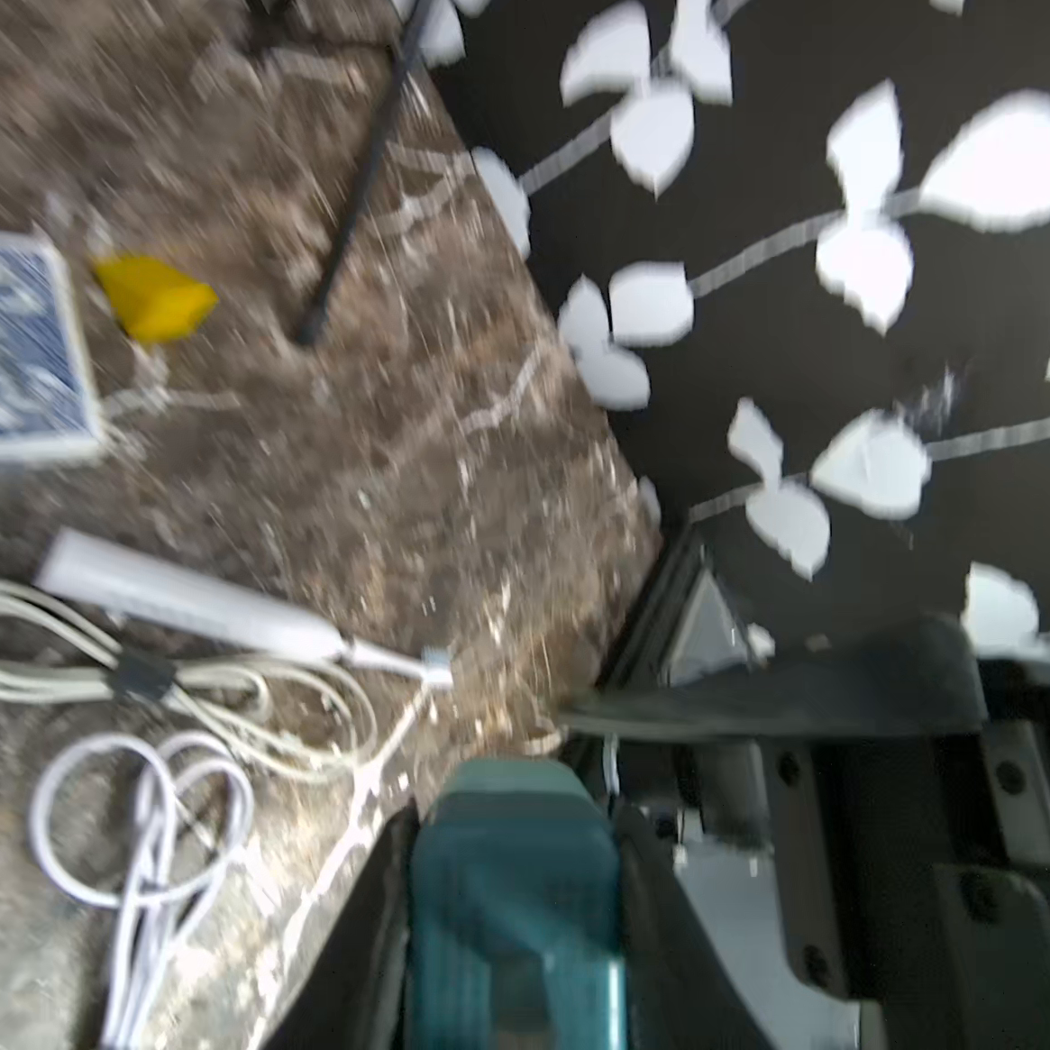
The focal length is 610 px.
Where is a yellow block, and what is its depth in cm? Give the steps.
Position in the image: (157, 300)
Opposite edges: (130, 335), (165, 265)
Apparent size = sqrt((165 - 130)**2 + (335 - 265)**2) = 78 px
Actual size ~ 3.7 cm
Depth = focal length * actual size / apparent size = 610 * 3.7 / 78 = 28.9 cm
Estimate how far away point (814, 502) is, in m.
0.644
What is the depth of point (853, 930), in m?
0.141
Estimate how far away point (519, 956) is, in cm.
7.3
